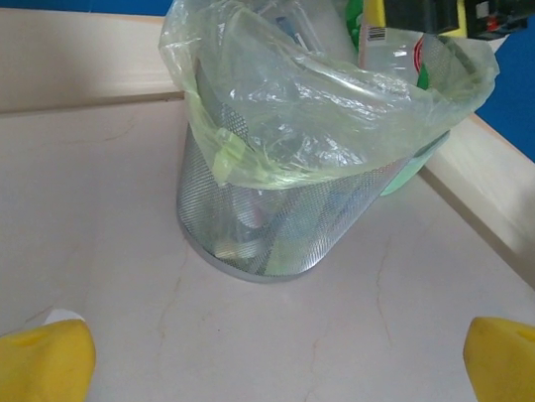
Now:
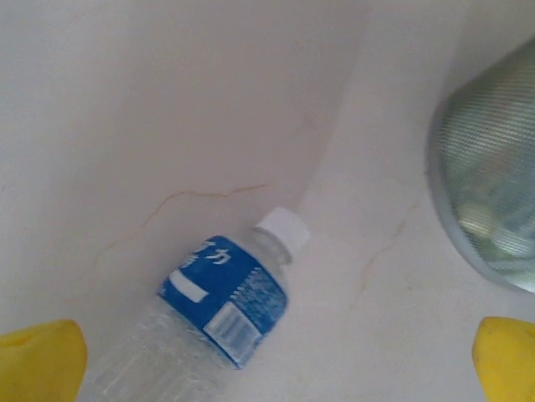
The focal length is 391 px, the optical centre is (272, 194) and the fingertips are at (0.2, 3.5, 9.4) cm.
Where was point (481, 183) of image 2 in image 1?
[209, 226]
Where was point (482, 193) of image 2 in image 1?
[214, 231]
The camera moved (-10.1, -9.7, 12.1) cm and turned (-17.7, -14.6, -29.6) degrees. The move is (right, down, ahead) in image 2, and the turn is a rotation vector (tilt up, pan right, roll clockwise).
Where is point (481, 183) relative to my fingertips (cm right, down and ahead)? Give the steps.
Match in image 1: (209, 226)
Lens distortion: small
With the camera's turn undone = (209, 226) rotated by (17.7, 14.6, 29.6) degrees = (329, 98)
Shift in x = 329 - 481 = -152 px
Pixels from centre = 329 - 272 = 57 px
Depth = (focal length * move right - pixels from centre * move ahead) / shift = (391 * (-10.1) - 57 * 12.1) / (-152) = (-3949.1 - 689.7) / (-152) = -4638.8 / (-152) = 30.5 cm
Right of the camera: about 16.5 cm
Down from the camera: about -0.9 cm
From the fingertips = (right, down, depth) - fingertips = (16.5, -0.9, 30.5) - (0.2, 3.5, 9.4) = (16.3, -4.4, 21.1) cm
Between the fingers? no
